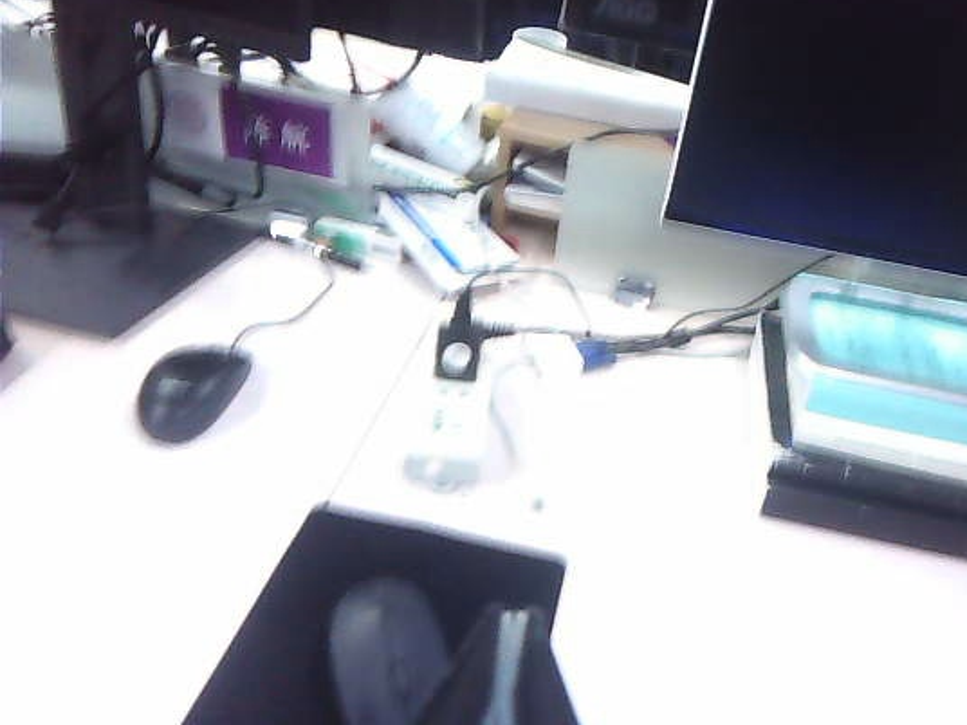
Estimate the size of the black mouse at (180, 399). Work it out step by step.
Real span: about 8.2 cm
Opposite edges: (156, 436), (216, 346)
Span in pixels = sqrt((216 - 156)^2 + (436 - 346)^2) = 108 px
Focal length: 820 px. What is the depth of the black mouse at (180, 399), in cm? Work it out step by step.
Distance from the camera = focal length * real span / span in pixels = 820 * 8.2 / 108 = 62.3 cm
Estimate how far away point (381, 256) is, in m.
0.854
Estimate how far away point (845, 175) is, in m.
0.593
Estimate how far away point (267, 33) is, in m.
0.617
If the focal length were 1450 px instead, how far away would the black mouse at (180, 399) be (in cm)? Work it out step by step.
Distance from the camera = focal length * real span / span in pixels = 1450 * 8.2 / 108 = 110.1 cm
